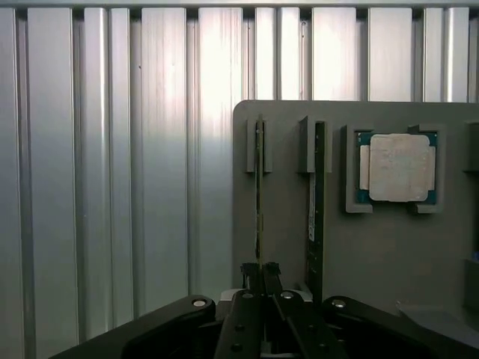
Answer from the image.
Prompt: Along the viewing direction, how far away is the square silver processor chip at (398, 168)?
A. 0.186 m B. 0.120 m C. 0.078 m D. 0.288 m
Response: A

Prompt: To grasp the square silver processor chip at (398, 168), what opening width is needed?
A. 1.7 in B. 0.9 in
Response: A

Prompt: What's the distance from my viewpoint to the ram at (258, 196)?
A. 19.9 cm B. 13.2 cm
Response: A

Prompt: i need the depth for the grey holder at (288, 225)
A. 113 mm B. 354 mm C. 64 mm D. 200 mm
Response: D

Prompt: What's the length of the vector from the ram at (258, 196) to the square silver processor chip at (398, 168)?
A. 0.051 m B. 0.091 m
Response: B

